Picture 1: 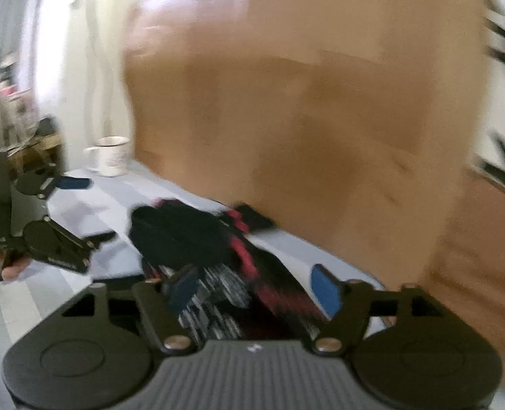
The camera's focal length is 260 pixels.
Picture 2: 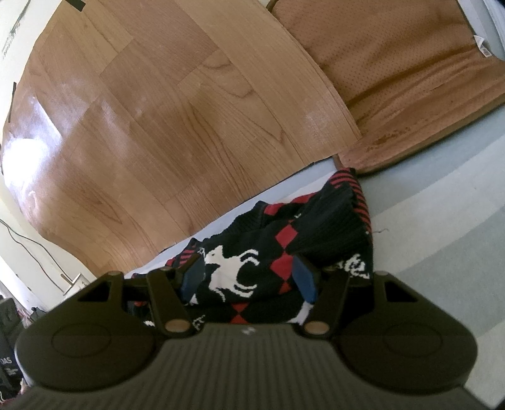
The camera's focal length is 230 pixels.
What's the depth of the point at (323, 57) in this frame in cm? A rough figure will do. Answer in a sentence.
It's about 25 centimetres away.
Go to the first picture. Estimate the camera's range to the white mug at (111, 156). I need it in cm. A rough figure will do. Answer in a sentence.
It's roughly 55 centimetres from the lens.
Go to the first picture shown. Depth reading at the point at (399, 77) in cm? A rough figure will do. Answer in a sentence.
It's about 24 centimetres away.
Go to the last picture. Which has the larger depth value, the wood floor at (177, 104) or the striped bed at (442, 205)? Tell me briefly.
The wood floor.
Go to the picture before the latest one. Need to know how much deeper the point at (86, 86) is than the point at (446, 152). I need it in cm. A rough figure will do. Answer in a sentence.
That's about 38 centimetres.
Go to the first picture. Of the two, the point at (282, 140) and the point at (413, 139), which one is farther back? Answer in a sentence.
The point at (282, 140) lies farther out.
